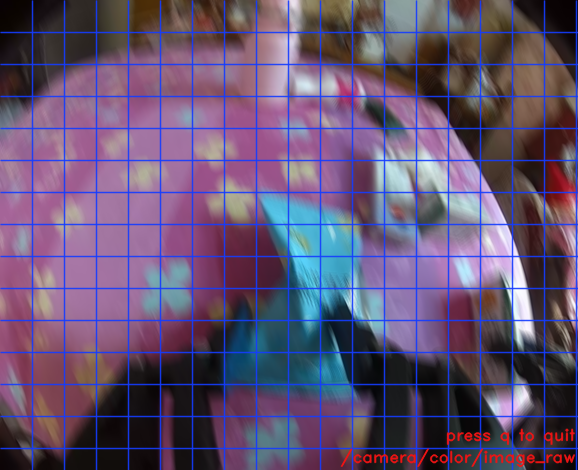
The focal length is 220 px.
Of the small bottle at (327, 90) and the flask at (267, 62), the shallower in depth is the flask.
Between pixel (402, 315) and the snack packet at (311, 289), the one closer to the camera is the snack packet at (311, 289).
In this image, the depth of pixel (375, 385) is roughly 6.3 cm.
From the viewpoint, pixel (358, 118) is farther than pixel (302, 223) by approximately 15.9 cm.
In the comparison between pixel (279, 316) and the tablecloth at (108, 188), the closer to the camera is pixel (279, 316).
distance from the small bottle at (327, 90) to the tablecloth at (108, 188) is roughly 30.1 cm
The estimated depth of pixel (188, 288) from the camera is 12.9 cm.
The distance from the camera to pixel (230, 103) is 24.1 cm.
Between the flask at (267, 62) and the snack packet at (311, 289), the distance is 25.5 cm.
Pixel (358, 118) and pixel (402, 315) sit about 29.3 cm from each other.
